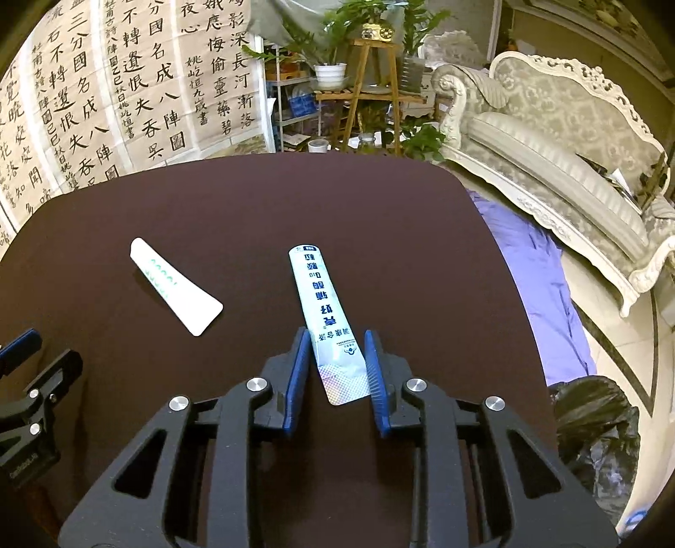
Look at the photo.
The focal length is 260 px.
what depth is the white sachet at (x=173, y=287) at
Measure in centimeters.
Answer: approximately 13.5 cm
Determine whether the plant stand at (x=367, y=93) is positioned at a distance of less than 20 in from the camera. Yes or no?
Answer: no
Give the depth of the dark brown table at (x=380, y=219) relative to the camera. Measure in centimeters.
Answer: approximately 18.9 cm
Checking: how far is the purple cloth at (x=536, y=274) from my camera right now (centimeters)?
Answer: approximately 95.7 cm
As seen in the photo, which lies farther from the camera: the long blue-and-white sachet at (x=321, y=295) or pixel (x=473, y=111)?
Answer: pixel (x=473, y=111)
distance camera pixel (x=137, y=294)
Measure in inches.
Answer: approximately 5.5 in
